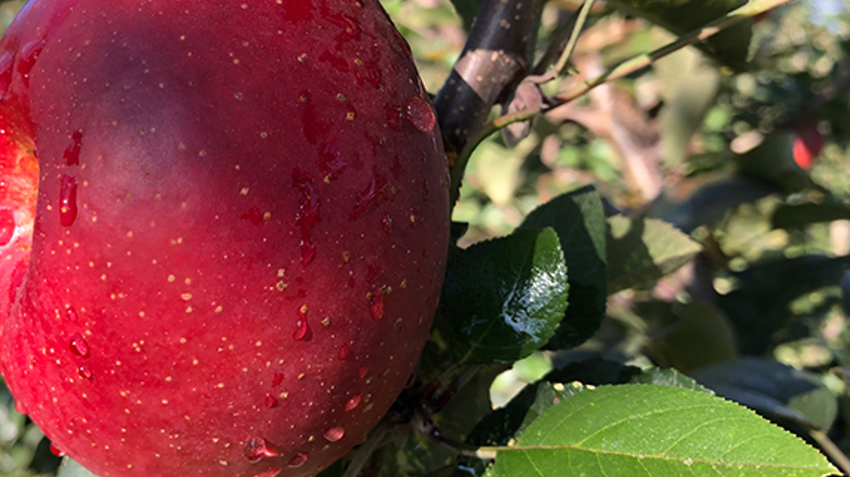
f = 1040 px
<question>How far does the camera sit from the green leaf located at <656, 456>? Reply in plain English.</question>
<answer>The camera sees the green leaf located at <656, 456> at a depth of 16.5 centimetres.</answer>
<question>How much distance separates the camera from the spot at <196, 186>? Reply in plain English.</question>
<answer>The z-distance from the camera to the spot at <196, 186> is 15.4 centimetres.</answer>
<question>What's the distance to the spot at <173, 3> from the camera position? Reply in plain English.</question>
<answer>The distance between the lens and the spot at <173, 3> is 16.4 centimetres.</answer>
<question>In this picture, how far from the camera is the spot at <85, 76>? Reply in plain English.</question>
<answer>In camera coordinates, the spot at <85, 76> has a depth of 16.1 centimetres.</answer>
